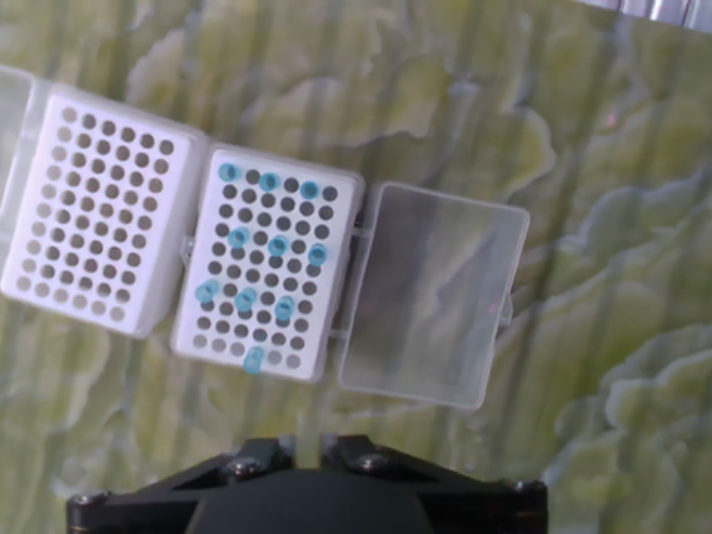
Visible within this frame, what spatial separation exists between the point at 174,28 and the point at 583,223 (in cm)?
27.4

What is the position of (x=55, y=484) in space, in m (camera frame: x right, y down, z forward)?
(-0.196, 0.142, 0.432)

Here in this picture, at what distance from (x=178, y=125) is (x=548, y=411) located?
287mm

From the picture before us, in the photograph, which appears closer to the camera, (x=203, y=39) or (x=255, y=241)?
(x=255, y=241)

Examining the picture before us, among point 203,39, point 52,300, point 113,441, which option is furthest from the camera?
point 113,441

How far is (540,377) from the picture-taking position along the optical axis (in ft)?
1.425

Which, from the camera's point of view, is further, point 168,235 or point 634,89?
point 634,89

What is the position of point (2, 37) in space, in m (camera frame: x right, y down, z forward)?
(-0.210, -0.136, 0.389)

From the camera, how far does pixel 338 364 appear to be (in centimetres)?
42.7

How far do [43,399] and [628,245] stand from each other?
15.00 inches

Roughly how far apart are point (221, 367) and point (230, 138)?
144mm

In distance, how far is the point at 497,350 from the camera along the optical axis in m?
0.431

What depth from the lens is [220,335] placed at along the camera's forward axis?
0.368m

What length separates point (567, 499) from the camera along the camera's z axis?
44.7cm

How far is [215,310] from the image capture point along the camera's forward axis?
14.41 inches

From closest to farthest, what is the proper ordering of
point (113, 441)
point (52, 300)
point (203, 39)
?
point (52, 300) → point (203, 39) → point (113, 441)

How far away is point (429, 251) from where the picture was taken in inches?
16.49

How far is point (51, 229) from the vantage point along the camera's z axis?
13.99 inches

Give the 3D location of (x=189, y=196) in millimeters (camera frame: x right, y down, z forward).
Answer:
(-92, -39, 366)

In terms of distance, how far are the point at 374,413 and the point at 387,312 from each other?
2.64 inches

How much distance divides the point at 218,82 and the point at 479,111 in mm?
158

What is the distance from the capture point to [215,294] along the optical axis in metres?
0.360

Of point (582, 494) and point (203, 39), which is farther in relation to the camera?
point (582, 494)
